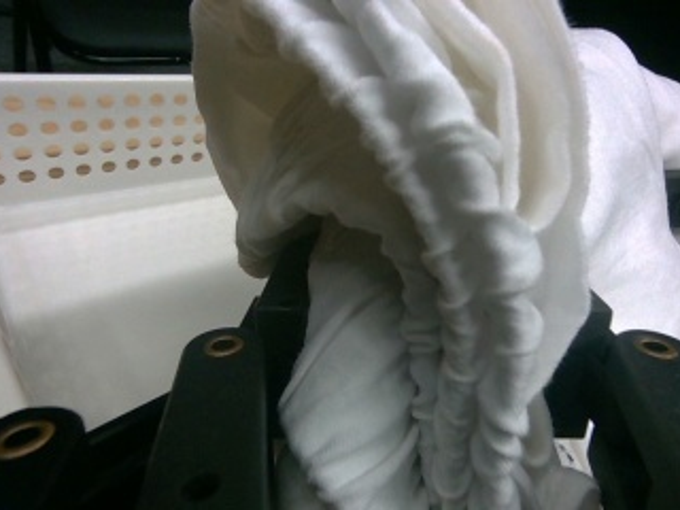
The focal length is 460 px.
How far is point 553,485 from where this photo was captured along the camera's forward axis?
0.220ft

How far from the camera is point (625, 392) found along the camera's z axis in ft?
0.207

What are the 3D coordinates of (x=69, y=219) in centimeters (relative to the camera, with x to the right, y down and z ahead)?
(-16.9, -2.2, 29.6)

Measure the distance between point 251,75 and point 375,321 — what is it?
0.049m

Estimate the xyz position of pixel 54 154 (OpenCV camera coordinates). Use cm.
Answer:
(-16.9, -6.0, 28.2)

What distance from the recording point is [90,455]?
0.064 metres

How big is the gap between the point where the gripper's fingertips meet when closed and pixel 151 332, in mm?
196

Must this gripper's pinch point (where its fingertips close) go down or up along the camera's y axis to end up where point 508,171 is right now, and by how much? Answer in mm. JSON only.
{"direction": "up", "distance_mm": 18}

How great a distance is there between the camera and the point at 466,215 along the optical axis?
5.9 centimetres

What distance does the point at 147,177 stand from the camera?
0.329m

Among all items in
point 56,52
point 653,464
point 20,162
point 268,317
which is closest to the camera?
point 653,464

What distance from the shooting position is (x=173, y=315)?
0.893ft

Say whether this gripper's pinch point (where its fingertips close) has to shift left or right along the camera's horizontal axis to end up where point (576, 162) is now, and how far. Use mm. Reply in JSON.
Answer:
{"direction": "right", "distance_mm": 17}

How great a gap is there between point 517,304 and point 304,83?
1.92 inches

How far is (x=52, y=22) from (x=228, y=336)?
0.922m

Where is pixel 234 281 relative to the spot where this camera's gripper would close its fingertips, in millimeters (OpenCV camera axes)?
(-85, 11, 191)

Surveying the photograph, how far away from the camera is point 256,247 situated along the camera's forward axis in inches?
3.85

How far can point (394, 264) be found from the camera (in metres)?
0.076

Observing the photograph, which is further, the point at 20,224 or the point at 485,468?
the point at 20,224

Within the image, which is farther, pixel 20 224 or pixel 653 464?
pixel 20 224

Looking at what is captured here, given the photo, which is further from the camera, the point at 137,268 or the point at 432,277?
the point at 137,268

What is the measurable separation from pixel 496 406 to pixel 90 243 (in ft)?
0.940

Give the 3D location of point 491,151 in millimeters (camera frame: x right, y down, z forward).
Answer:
(20, -14, 59)

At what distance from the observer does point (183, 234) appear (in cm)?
31.6

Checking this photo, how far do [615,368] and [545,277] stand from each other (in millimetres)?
19

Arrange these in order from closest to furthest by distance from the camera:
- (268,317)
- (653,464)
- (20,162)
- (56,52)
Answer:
1. (653,464)
2. (268,317)
3. (20,162)
4. (56,52)
